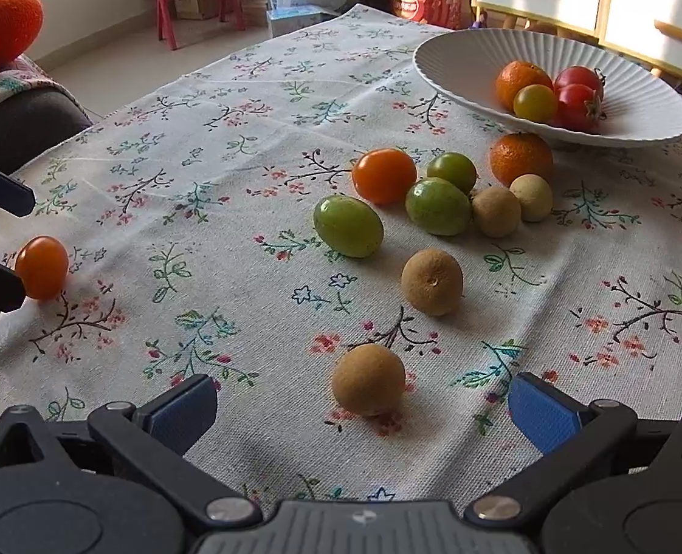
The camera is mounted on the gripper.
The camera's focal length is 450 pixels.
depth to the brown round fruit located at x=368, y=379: 0.142 m
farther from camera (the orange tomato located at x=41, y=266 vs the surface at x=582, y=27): The surface at x=582, y=27
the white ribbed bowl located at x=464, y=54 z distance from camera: 0.327 m
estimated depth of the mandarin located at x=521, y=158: 0.232 m
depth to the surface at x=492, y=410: 0.152 m
